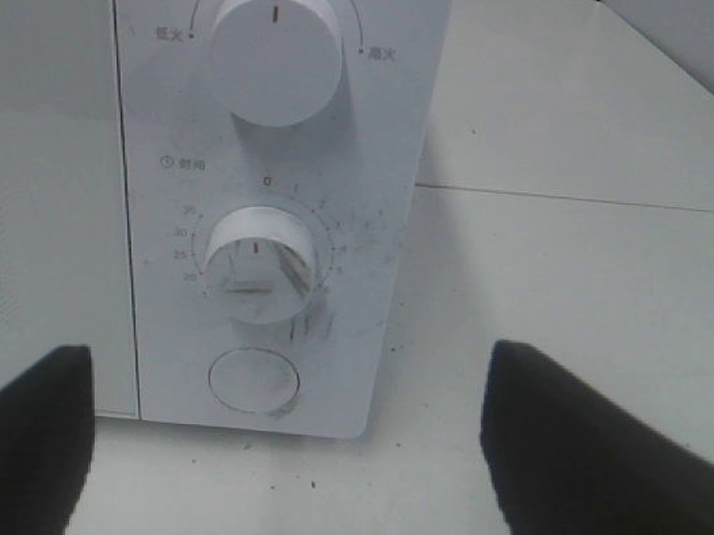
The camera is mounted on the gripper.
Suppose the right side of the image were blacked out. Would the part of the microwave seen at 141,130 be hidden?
no
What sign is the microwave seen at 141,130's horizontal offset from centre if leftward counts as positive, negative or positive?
positive
